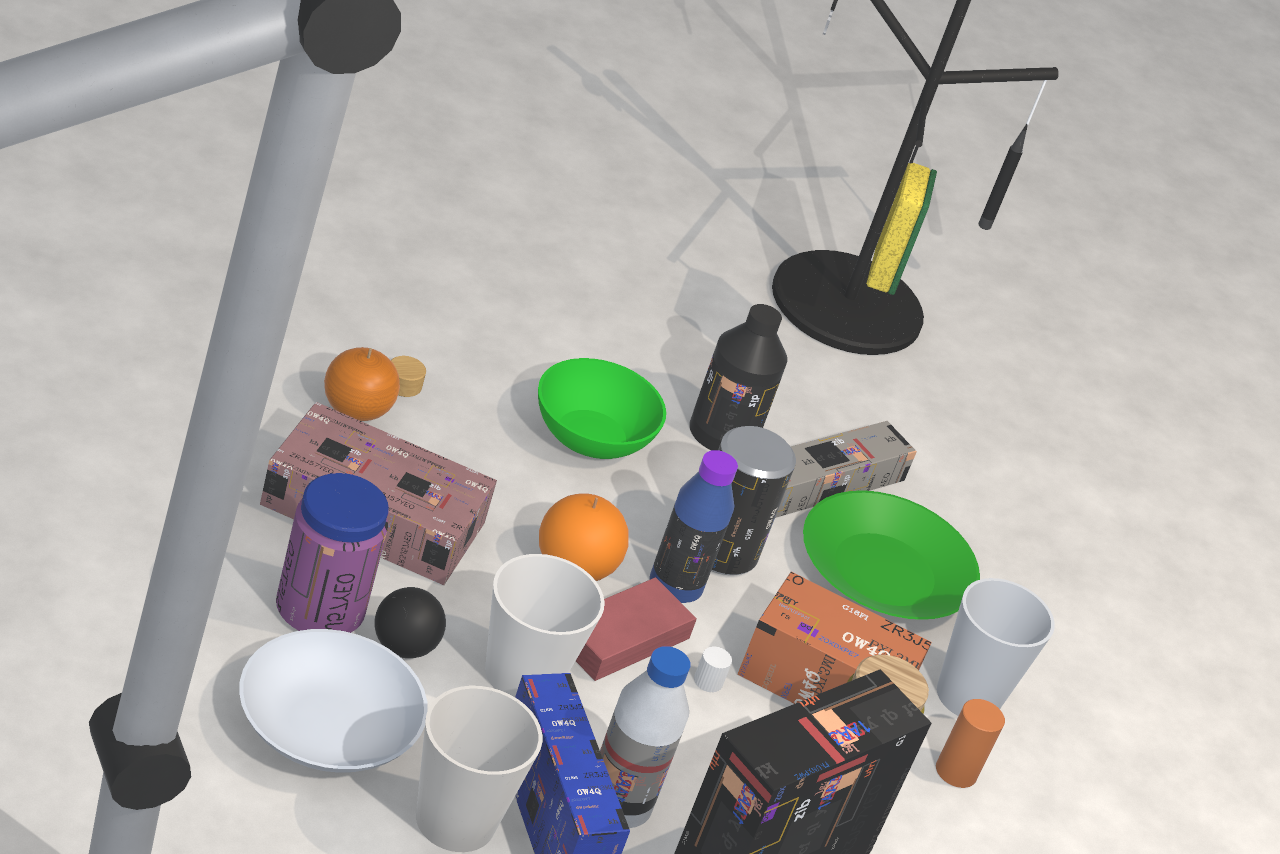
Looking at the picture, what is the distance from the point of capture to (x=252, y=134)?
253.5 cm

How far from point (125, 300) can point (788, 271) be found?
674 mm

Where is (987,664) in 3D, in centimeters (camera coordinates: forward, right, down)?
(209.6, 28.6, 19.6)

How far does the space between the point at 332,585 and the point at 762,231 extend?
2.675 ft

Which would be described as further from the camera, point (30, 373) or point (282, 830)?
point (30, 373)

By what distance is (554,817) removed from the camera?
6.141 feet

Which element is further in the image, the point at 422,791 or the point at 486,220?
the point at 486,220

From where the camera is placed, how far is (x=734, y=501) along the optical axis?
2.15 m

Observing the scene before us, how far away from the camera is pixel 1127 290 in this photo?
2.73 meters

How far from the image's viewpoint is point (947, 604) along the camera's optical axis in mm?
2230

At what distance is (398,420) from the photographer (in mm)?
2256

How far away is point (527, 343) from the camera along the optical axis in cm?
238.9

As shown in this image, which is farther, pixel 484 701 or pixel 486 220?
pixel 486 220

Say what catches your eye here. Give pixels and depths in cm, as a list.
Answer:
- bottle [696,528]: 211.5 cm

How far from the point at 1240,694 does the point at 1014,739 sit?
0.25 metres

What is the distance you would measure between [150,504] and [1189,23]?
170.1 cm

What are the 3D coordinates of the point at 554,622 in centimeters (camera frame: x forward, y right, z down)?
(205.7, -6.9, 15.8)

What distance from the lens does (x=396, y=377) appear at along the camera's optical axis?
7.299 feet
